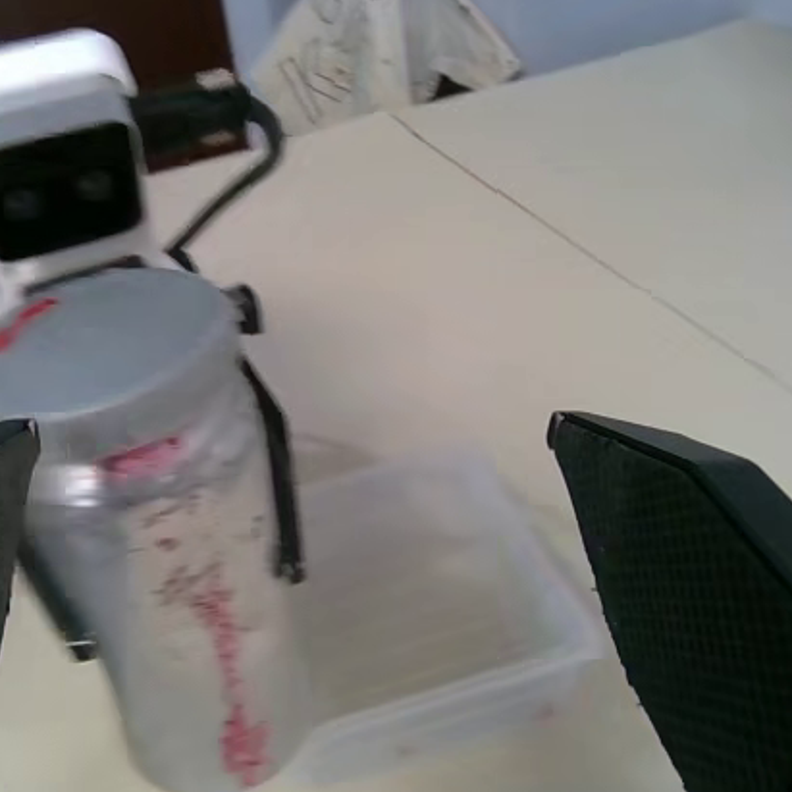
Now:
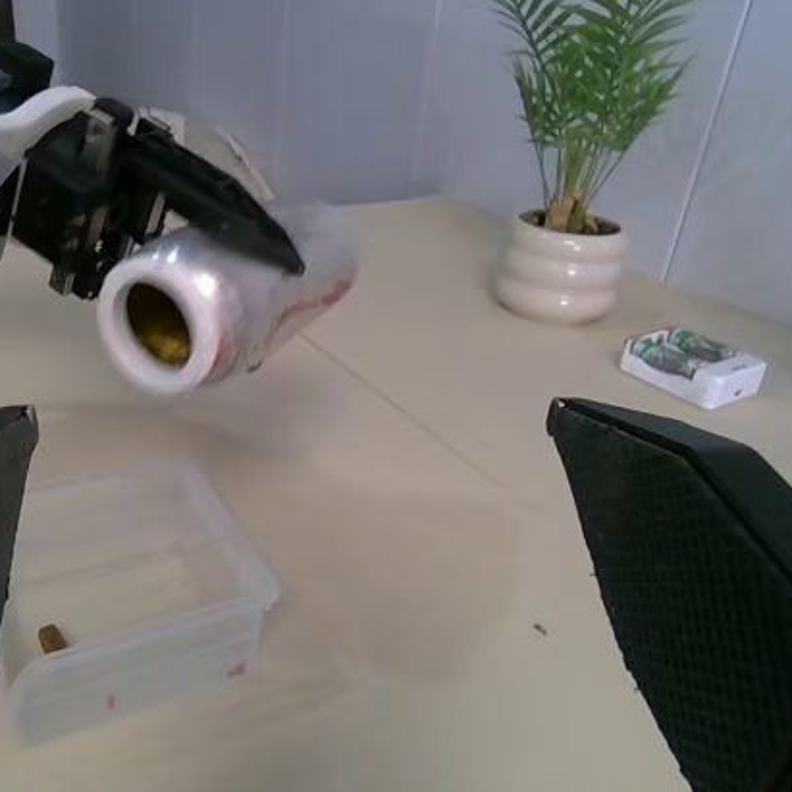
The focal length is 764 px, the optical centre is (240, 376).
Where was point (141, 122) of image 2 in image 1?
moved
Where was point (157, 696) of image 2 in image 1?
[458, 743]
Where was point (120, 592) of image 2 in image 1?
[400, 600]
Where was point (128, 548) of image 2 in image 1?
[403, 543]
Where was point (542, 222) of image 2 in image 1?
out of view
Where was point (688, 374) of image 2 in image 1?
out of view
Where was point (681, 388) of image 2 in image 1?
out of view
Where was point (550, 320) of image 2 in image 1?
out of view
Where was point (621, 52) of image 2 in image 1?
out of view
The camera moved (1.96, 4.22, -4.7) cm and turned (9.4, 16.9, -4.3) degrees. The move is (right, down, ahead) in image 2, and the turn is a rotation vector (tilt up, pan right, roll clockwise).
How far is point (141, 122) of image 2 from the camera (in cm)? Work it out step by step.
Same point in image 1: it moved, so can't triangulate
Depth ≈ 28.2 cm
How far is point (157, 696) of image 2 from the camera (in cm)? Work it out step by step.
Same point in image 1: (458, 743)
Lens distortion: small
With the camera's turn undone = (458, 743) rotated by (-9.4, -16.9, 4.3) degrees = (202, 904)
Parallax in y = 904 − 696 = 208 px
Pixels from centre = 904 − 376 = 528 px
Depth = (focal length × move down − pixels from centre × move ahead) / parallax = (764 × 4.22 − 528 × (-4.7)) / 208 = (3224.08 − (-2481.6)) / 208 = 5705.68 / 208 = 27.4 cm
